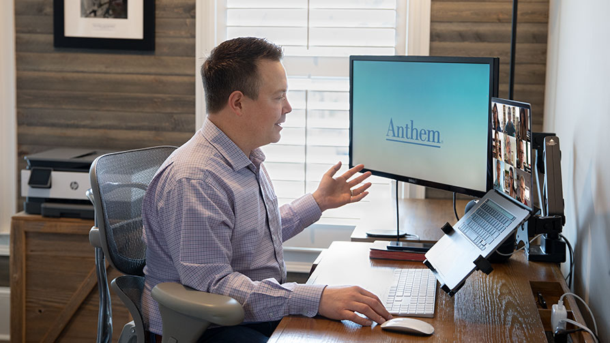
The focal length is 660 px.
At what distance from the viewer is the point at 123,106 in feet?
10.4

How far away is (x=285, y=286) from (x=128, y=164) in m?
0.68

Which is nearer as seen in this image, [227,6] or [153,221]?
[153,221]

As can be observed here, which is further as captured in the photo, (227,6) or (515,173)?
(227,6)

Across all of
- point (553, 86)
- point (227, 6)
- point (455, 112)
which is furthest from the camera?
point (227, 6)

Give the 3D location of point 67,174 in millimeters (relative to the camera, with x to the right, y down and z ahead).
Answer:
(-1037, 15, 2869)

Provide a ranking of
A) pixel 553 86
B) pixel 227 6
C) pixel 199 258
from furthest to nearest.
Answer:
pixel 227 6 > pixel 553 86 > pixel 199 258

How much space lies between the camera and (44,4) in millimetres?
3150

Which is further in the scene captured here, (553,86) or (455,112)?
(553,86)

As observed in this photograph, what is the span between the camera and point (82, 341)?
3000 mm

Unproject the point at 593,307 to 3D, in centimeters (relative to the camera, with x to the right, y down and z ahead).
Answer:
(73, 34, 165)

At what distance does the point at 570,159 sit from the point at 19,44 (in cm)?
256

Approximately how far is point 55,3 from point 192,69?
0.72 metres

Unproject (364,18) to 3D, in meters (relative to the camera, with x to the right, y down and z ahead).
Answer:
(0.27, -0.70, 2.98)

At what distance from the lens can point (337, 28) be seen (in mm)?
3010

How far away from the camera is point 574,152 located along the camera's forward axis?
199 cm

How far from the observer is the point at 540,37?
286cm

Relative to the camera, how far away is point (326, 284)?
1.60 meters

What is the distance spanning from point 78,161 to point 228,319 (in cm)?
166

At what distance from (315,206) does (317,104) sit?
40.7 inches

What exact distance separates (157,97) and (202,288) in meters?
1.77

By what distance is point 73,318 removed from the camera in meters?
3.00

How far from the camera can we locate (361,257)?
1.96 m
